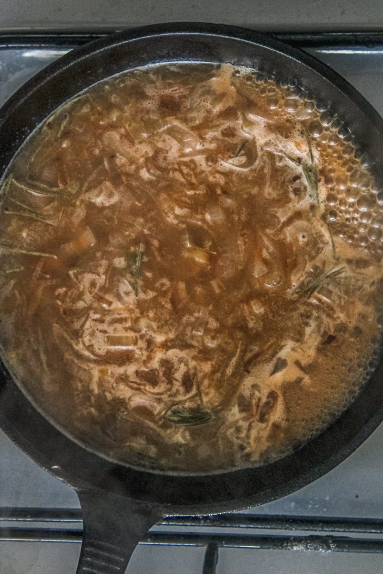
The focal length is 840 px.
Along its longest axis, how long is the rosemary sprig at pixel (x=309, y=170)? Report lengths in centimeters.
close to 5.0 cm

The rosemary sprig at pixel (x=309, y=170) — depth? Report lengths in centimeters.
I'd estimate 54.6 cm.

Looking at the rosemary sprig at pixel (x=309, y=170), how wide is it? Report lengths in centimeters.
I'd put it at 1.0 cm.

